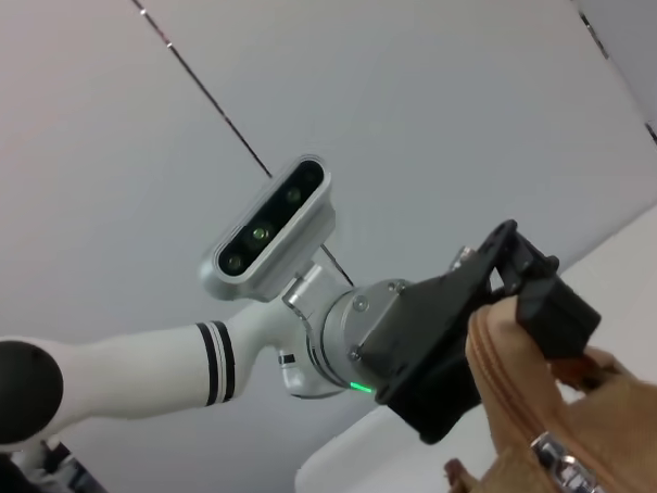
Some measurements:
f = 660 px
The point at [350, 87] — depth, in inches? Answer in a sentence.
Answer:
Seen from the camera, the point at [350, 87] lies at a depth of 29.9 in.
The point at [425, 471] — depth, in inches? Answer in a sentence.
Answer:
Seen from the camera, the point at [425, 471] lies at a depth of 25.5 in.
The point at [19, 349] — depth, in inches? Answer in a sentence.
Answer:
Seen from the camera, the point at [19, 349] lies at a depth of 14.9 in.
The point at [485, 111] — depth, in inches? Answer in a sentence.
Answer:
Seen from the camera, the point at [485, 111] lies at a depth of 30.6 in.
